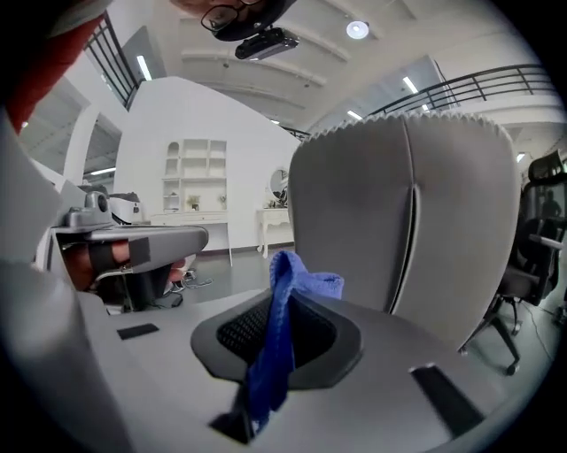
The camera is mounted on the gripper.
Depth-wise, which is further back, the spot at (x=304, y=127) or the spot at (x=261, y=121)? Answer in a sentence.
The spot at (x=304, y=127) is deeper.
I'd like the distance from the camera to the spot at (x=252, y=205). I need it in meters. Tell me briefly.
Somewhere near 2.21 m.
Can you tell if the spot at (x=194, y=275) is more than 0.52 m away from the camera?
yep
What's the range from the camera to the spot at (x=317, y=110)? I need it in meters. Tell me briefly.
Depth: 4.47 m.
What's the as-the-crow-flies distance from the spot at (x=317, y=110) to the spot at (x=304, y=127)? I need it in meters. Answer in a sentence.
I'd say 1.15 m.
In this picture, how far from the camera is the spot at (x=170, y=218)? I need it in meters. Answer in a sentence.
The camera is 1.33 m from the spot at (x=170, y=218).
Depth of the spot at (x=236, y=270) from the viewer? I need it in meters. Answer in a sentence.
It's roughly 1.56 m from the lens.
